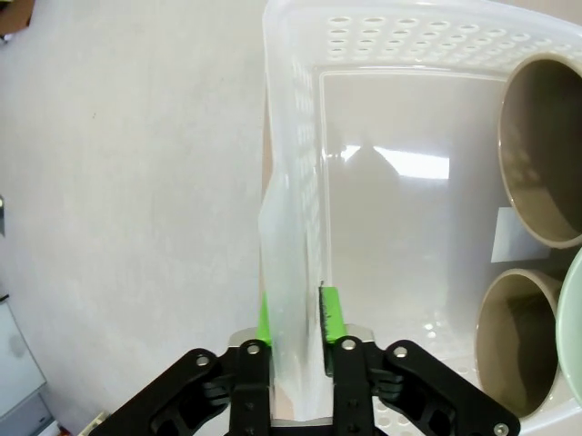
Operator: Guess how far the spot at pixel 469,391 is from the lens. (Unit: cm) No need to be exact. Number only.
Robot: 8
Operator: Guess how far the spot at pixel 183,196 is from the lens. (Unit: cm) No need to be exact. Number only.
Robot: 133
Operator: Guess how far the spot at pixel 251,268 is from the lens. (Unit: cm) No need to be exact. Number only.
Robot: 136
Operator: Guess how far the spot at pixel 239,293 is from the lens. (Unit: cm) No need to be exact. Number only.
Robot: 142
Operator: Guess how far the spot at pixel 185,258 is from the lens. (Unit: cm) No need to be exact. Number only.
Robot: 143
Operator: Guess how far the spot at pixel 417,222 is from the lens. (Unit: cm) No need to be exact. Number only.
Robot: 22
